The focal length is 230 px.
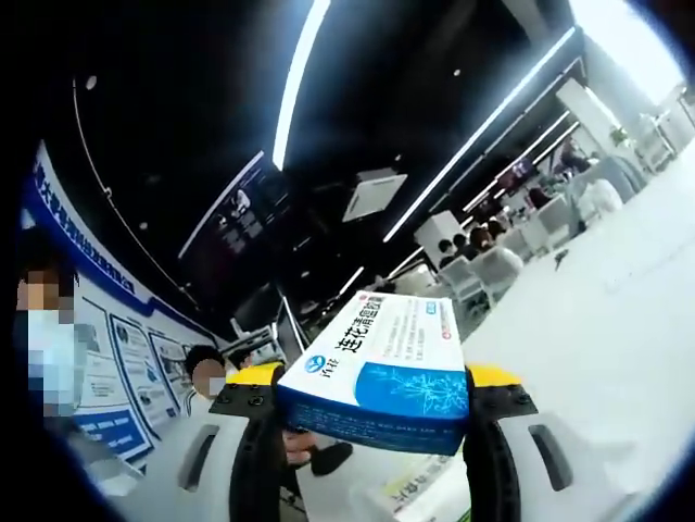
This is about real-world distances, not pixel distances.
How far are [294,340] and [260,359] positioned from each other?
3.717 meters

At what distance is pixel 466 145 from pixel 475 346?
12.943 feet

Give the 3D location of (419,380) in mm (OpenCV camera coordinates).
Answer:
(20, 49, 89)

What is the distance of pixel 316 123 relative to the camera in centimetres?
194.8

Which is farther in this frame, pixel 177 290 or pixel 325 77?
pixel 177 290

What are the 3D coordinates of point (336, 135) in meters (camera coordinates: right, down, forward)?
(-0.398, -1.422, 2.224)

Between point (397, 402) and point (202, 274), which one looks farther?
point (202, 274)

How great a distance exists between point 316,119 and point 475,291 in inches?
102.66

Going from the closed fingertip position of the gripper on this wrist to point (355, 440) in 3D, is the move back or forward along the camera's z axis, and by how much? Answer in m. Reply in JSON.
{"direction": "back", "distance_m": 0.052}

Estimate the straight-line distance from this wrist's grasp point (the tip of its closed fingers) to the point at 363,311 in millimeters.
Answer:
38

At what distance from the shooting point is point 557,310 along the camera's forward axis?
385 mm

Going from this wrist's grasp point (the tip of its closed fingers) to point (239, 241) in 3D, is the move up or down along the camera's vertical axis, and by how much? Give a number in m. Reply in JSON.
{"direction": "up", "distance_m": 0.134}

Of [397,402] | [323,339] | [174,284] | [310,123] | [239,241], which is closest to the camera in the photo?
[397,402]

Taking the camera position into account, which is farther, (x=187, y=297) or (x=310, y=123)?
(x=187, y=297)

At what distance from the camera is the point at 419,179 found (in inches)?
152.69

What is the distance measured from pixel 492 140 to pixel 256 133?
444.1cm

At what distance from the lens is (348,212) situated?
3.502 metres

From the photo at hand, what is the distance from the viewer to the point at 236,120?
4.467 ft

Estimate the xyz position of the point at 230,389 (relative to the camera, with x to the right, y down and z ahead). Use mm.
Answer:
(-57, 50, 70)

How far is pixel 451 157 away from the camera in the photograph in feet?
11.887

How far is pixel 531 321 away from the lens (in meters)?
0.448

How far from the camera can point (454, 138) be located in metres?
3.213

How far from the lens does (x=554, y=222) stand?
1.755 metres

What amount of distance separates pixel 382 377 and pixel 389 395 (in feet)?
0.035

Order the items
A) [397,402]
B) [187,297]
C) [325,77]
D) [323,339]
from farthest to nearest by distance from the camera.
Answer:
1. [187,297]
2. [325,77]
3. [323,339]
4. [397,402]

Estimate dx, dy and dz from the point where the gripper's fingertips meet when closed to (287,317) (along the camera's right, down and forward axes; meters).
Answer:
(-0.259, 0.095, 0.499)

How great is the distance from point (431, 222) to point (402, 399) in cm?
557.3
